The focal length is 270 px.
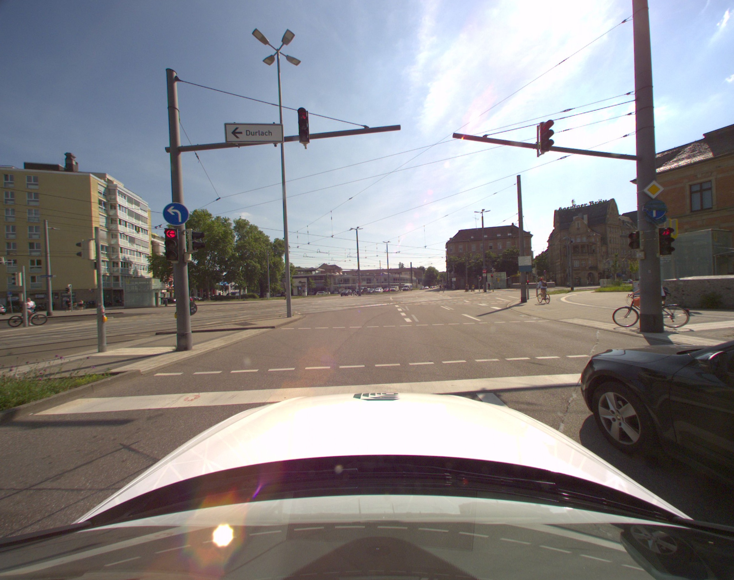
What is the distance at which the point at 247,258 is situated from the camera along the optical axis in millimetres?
73114

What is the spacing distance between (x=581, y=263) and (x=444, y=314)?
83.9 m

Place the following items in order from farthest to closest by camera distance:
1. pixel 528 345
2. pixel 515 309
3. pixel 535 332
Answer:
pixel 515 309 → pixel 535 332 → pixel 528 345

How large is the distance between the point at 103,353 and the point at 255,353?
459cm

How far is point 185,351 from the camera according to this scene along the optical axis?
281 inches

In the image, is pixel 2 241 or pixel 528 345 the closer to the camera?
pixel 528 345

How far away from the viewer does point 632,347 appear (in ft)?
8.86

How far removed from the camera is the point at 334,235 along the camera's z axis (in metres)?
20.9

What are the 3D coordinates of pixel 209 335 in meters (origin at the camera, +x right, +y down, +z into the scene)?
(-5.95, 1.70, 10.07)

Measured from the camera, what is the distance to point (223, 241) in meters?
56.0

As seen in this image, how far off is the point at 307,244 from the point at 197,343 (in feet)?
53.1

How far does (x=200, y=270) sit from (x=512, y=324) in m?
63.0

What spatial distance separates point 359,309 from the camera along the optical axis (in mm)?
19752

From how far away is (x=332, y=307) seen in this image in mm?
23628

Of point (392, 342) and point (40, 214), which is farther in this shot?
point (40, 214)

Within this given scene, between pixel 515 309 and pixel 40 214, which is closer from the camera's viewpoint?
pixel 515 309

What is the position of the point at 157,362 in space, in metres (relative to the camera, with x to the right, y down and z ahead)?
(-4.65, 1.59, 5.95)

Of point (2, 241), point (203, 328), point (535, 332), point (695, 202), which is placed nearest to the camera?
point (535, 332)

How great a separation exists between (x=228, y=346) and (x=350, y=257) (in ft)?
85.0

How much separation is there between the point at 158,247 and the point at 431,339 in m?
81.8

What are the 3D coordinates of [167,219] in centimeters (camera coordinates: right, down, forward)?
(-533, -176, 714)

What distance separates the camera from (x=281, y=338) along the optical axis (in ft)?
29.0

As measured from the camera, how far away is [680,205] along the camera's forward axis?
965 inches
